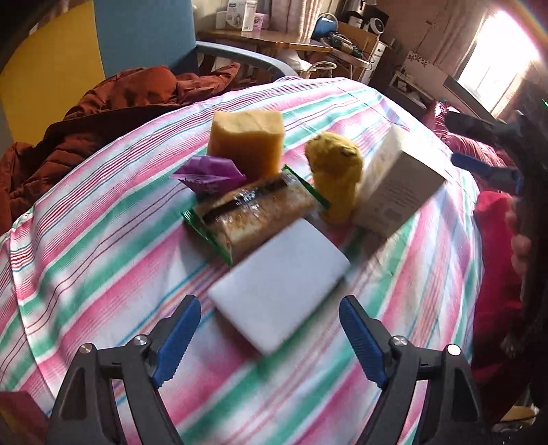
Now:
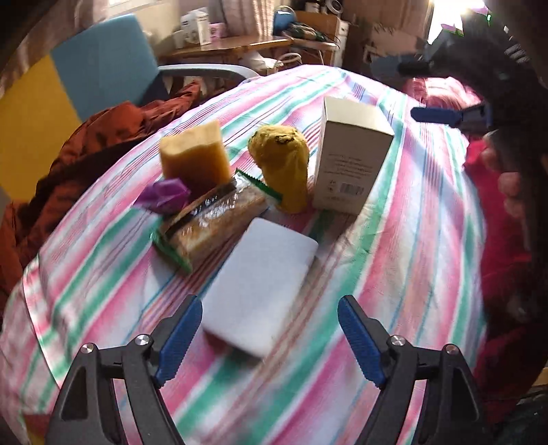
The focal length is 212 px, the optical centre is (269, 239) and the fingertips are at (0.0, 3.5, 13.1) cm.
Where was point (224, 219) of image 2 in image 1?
[274, 214]
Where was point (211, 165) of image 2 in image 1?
[264, 155]
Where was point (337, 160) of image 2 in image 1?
[393, 186]
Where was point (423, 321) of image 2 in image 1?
[427, 344]
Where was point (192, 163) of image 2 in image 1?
[247, 147]
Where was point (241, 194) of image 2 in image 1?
[292, 193]
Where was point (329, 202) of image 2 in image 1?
[369, 221]
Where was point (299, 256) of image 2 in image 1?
[330, 267]
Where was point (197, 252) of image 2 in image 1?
[241, 244]
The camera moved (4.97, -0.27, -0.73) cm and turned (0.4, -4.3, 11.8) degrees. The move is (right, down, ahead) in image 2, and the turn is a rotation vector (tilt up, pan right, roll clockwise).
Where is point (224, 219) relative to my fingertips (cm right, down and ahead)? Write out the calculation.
Same point in image 1: (274, 214)
Lens distortion: small
With the camera's turn undone = (274, 214) rotated by (-0.4, 4.3, -11.8) degrees = (285, 213)
Parallax in x = 285 - 224 = 61 px
Pixels from centre = 285 - 269 = 16 px
Depth = (focal length × move right - pixels from centre × move ahead) / parallax = (212 × 4.97 - 16 × (-0.73)) / 61 = (1053.64 - (-11.68)) / 61 = 1065.32 / 61 = 17.5 cm
Right of the camera = (x - centre x) × depth / focal length = (224 - 269) × 17.5 / 212 = -3.7 cm
Down from the camera = (y - centre y) × depth / focal length = (219 - 239) × 17.5 / 212 = -1.7 cm
From the fingertips = (right, down, depth) - fingertips = (-3.7, -1.7, 17.5) - (0.0, 3.5, 13.1) = (-3.7, -5.2, 4.4) cm
Between the fingers? no
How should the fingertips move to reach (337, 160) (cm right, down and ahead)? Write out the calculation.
Same point in image 1: (393, 186)
Lens distortion: too large to triangulate
Depth ≈ 14.7 cm
Right of the camera ≈ 5.2 cm
Down from the camera ≈ -6.1 cm
From the fingertips = (right, down, depth) - fingertips = (5.2, -6.1, 14.7) - (0.0, 3.5, 13.1) = (5.2, -9.6, 1.6) cm
Between the fingers? no
